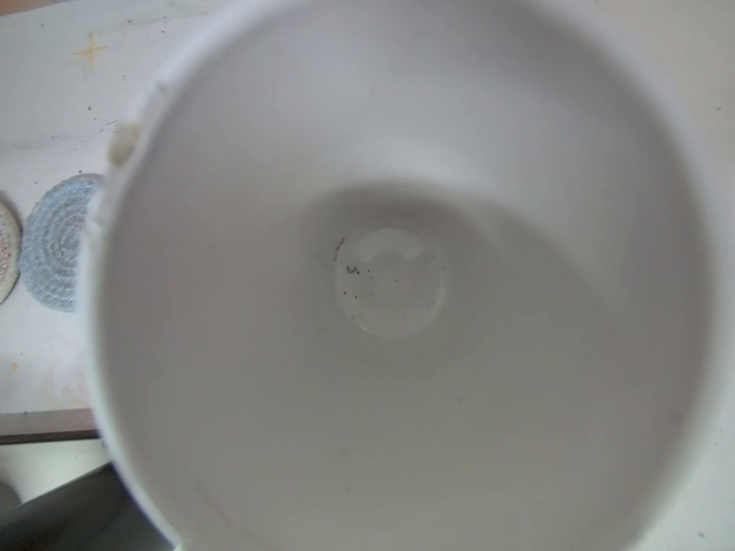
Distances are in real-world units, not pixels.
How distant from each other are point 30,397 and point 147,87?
26.7 cm

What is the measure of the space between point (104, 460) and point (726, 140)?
1.678 ft

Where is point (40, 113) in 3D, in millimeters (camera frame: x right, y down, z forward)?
(-295, -137, 297)

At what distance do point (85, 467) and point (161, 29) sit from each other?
0.35m

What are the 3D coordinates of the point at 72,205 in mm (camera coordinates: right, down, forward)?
(-250, -56, 274)

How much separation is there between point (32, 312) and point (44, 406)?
0.247 ft

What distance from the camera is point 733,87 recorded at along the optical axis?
0.21 metres

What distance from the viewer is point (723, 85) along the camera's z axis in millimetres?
216

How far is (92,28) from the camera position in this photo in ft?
0.98

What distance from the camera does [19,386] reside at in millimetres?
268

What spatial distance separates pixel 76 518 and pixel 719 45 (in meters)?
0.50

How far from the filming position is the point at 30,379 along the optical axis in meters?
0.27

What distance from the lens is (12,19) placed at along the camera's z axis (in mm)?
314

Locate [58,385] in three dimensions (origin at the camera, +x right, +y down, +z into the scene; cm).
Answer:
(-25.8, 8.6, 26.3)

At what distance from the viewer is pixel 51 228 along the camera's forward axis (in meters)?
0.28

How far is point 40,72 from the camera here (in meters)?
0.30

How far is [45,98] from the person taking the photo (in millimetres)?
298
